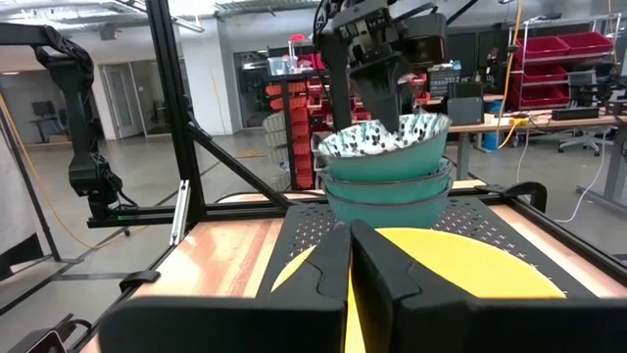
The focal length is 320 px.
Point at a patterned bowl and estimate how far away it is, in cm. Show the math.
Location: (412, 190)
Endpoints: (329, 190), (449, 177)
Apparent size = √((449 − 329)² + (190 − 177)²) = 121 px
Actual size ≈ 11.7 cm
Distance = focal length × actual size ÷ apparent size = 320 × 11.7 ÷ 121 = 30.9 cm
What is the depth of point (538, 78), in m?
3.58
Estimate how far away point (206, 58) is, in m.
5.13
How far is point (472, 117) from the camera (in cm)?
221.8
